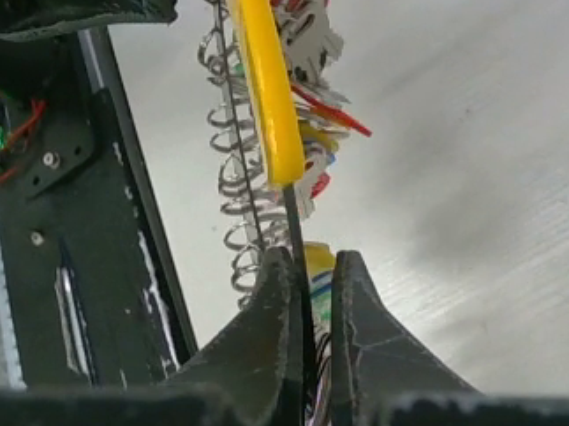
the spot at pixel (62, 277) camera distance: 449 millimeters.
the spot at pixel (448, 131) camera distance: 341 millimeters.
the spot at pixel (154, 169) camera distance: 439 millimeters.
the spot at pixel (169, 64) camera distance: 455 millimeters.
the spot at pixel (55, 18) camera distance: 217 millimeters.
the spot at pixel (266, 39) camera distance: 123 millimeters.
